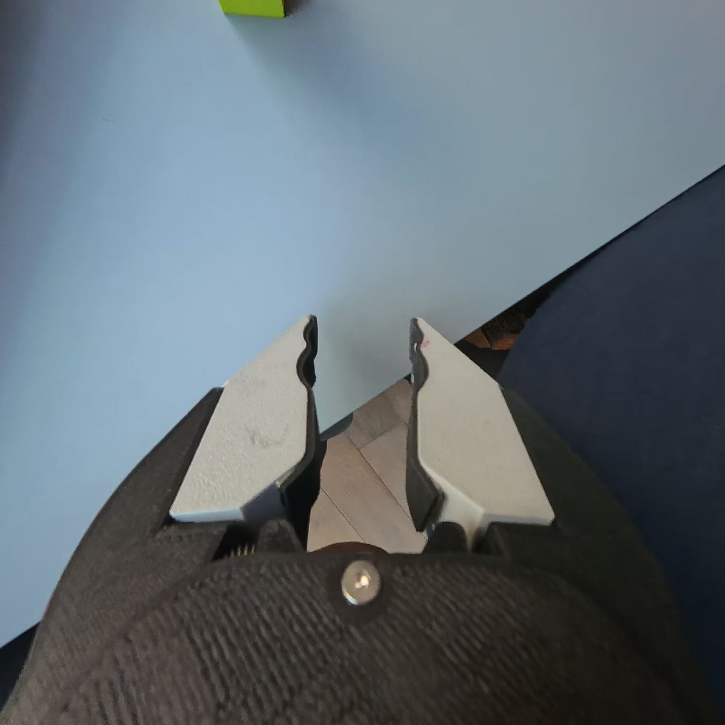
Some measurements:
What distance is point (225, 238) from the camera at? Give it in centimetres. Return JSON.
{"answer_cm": 16}
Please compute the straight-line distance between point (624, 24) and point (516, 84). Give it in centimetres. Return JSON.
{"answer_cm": 6}
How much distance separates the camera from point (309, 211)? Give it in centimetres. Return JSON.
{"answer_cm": 15}
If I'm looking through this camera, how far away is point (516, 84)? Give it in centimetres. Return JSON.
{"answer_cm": 15}
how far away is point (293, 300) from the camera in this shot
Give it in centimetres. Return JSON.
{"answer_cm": 16}
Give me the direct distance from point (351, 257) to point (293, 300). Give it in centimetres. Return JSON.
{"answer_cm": 4}
